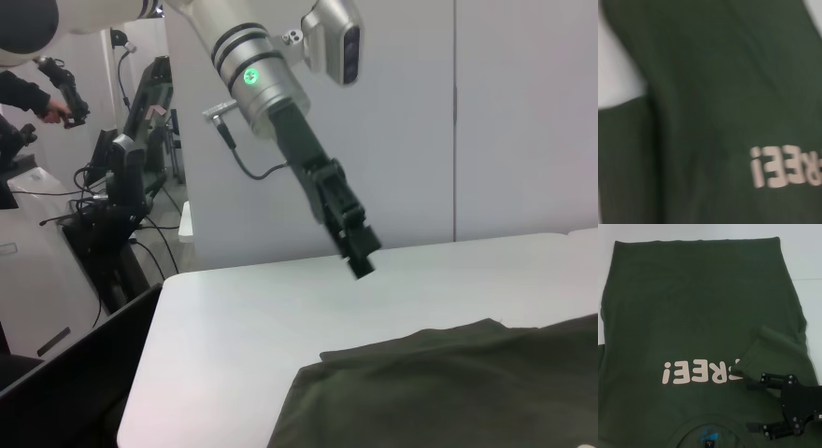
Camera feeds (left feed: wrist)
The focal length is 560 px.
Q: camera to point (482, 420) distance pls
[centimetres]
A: 41.8 cm.
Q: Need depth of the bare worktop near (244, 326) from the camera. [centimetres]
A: 61.7 cm.
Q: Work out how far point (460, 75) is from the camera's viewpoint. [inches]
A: 32.3 in.
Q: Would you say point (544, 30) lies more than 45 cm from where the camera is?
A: Yes.
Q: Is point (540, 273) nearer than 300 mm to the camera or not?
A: No.
